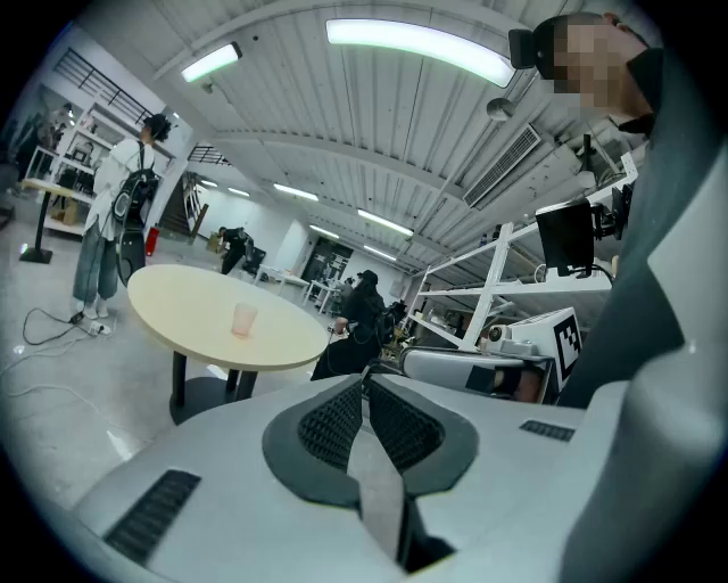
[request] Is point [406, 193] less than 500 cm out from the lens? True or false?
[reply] true
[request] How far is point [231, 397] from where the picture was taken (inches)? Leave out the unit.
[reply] 35.5
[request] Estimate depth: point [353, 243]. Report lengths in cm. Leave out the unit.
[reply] 483.0
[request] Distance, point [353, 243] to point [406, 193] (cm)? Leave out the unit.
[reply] 240.1
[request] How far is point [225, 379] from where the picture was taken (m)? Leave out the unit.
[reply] 1.023
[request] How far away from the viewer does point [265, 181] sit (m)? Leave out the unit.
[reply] 3.969
